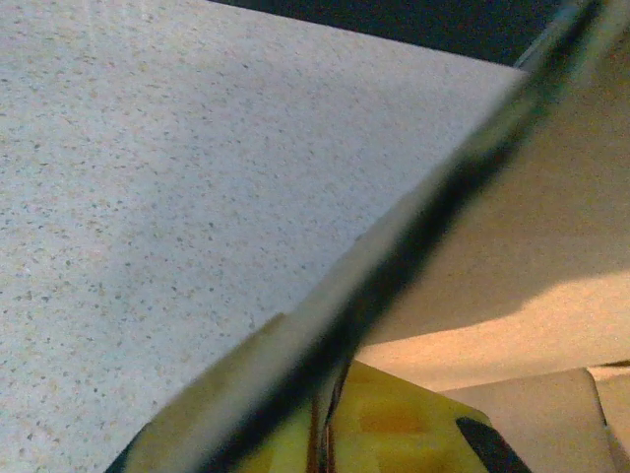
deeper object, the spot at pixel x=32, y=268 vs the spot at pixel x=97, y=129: spot at pixel x=97, y=129
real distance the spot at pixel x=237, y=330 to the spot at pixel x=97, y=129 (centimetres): 19.4
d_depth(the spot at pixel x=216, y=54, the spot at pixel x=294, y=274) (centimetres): 7.2
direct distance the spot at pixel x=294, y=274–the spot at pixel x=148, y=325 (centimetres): 11.2
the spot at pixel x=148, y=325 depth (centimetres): 25.4
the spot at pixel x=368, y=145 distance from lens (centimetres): 39.3
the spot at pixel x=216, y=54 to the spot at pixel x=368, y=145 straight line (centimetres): 17.7
